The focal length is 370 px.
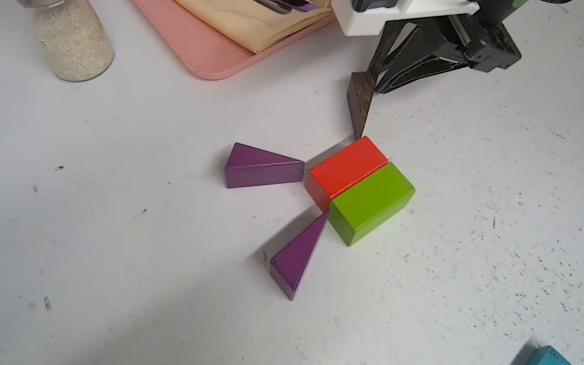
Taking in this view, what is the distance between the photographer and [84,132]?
332mm

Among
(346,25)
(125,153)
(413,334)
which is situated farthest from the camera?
(125,153)

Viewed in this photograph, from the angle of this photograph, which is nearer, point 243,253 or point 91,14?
point 243,253

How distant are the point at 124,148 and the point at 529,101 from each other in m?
0.39

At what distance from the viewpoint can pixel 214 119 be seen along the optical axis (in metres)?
0.35

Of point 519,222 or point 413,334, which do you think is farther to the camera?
point 519,222

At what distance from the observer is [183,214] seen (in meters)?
0.30

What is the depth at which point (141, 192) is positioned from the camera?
0.31m

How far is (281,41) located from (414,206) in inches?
8.02

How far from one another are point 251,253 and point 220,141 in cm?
10.4

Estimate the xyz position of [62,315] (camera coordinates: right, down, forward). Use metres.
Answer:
(-0.162, 0.088, 0.258)

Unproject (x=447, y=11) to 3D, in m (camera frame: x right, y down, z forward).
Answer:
(0.102, -0.106, 0.247)

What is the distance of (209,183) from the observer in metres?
0.31

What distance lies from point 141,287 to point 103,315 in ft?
0.10

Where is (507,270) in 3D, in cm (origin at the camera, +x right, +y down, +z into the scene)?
(16.5, 6.3, 29.1)

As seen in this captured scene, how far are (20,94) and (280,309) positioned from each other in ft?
1.03

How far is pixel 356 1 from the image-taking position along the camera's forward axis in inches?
8.90

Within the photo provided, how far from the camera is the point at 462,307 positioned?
276 mm

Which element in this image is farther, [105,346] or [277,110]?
[277,110]

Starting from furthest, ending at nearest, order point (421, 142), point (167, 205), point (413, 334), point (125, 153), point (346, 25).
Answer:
1. point (421, 142)
2. point (125, 153)
3. point (167, 205)
4. point (413, 334)
5. point (346, 25)

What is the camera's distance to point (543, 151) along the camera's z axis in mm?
347

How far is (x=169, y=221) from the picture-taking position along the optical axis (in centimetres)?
29.6

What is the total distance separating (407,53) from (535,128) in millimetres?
162
